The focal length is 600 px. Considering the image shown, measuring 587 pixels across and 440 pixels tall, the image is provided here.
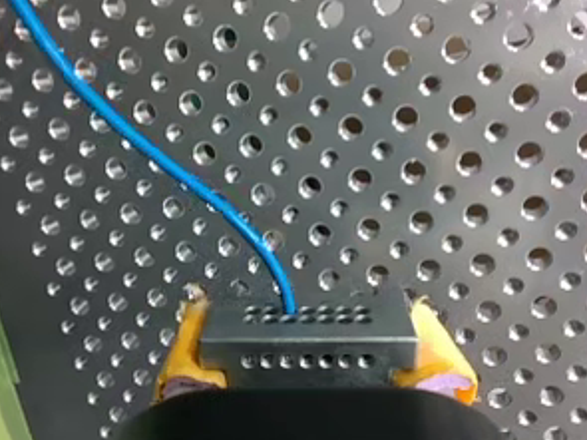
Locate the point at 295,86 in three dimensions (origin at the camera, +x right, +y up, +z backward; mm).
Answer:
(1, 50, -225)

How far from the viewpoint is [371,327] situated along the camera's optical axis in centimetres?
11.0

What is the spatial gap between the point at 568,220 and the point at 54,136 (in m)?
0.205

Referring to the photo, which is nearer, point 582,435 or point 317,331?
point 317,331

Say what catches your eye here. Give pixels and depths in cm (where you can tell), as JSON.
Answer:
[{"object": "perforated table", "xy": [518, 188], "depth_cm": 21.7}, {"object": "connector", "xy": [307, 337], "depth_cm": 10.6}, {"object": "blue cable", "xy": [172, 172]}]

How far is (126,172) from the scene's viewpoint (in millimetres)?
251

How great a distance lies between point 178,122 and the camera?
23.9 centimetres

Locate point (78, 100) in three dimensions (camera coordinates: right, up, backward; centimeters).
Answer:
(-8.7, 4.8, -24.7)

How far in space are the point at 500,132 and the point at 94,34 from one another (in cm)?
15.7

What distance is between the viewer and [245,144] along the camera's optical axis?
9.33 inches

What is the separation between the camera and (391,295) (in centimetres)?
12.0

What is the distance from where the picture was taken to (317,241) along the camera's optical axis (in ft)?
0.796

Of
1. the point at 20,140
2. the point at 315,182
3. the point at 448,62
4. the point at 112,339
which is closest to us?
the point at 448,62

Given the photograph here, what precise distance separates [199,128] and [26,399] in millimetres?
176

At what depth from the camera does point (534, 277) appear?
0.743 feet

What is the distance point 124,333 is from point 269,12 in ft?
0.515

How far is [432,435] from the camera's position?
0.076 meters

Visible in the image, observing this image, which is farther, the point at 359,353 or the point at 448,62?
the point at 448,62
